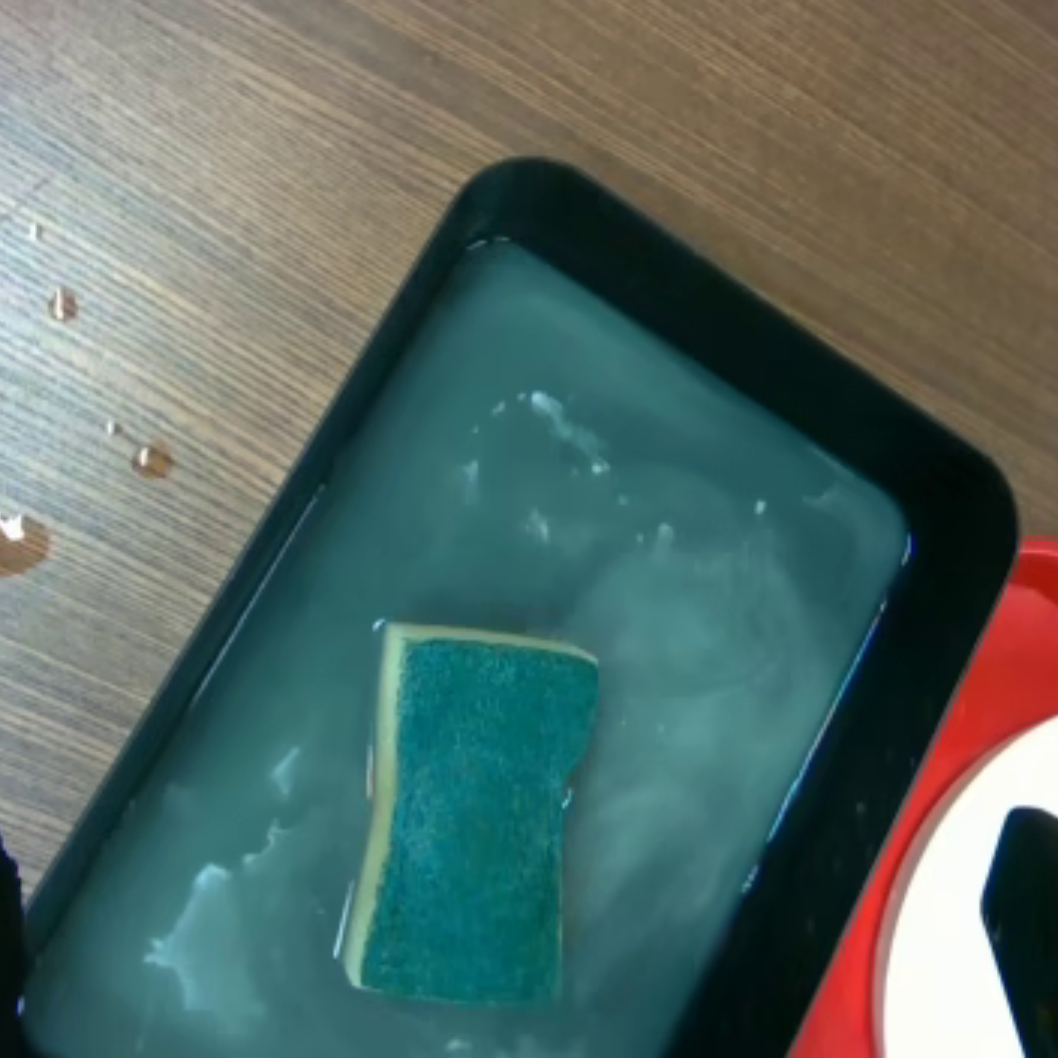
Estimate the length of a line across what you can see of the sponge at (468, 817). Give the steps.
Physical size ≈ 4.8 cm
Endpoints: (374, 805), (559, 829)
Size in pixels = √((559 - 374)² + (829 - 805)²) = 187 px
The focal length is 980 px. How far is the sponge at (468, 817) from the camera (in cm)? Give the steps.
Depth = focal length × physical size / size in pixels = 980 × 4.8 / 187 = 25.2 cm
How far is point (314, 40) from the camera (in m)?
0.282
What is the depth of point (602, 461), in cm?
29.1
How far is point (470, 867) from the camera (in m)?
0.246
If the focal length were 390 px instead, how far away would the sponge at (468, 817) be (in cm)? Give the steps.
Depth = focal length × physical size / size in pixels = 390 × 4.8 / 187 = 10.0 cm
